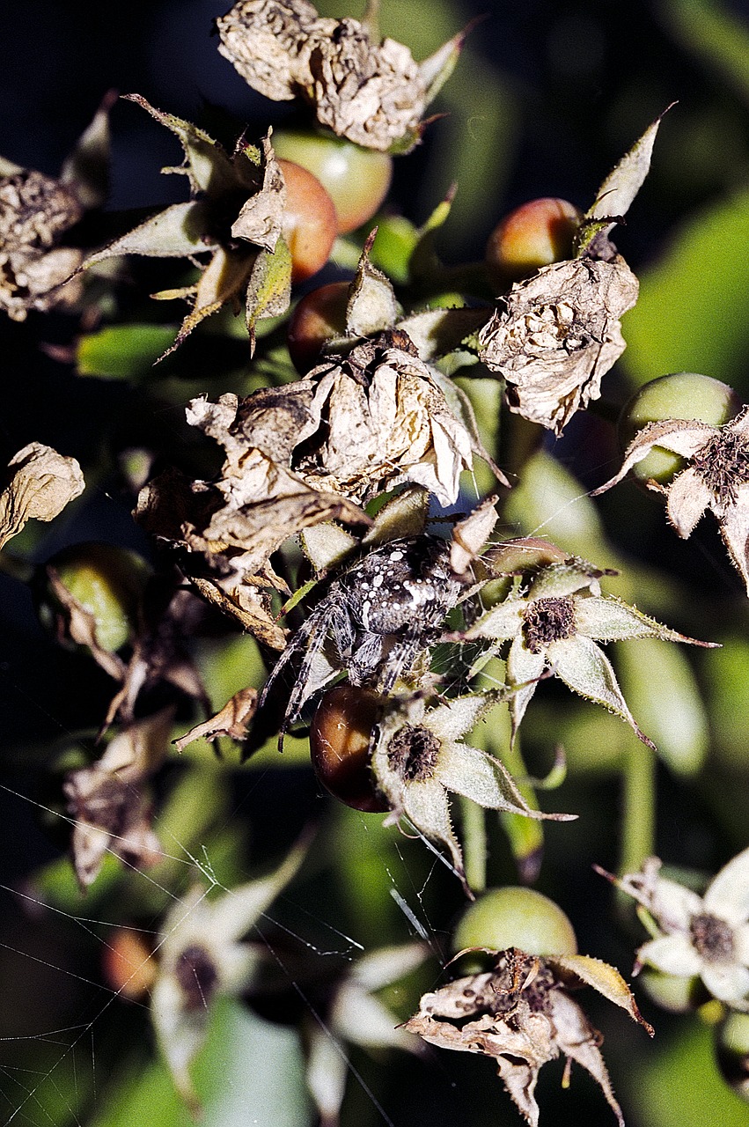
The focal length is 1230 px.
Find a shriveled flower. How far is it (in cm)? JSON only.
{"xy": [208, 964], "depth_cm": 12.7}
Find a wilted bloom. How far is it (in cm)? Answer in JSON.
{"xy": [569, 309], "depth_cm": 9.9}
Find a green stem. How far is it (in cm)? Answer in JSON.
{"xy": [637, 807], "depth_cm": 12.6}
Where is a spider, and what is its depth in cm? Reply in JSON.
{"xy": [371, 621], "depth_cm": 9.3}
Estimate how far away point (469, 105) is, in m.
0.150
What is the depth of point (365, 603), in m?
0.093
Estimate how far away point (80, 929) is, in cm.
12.9
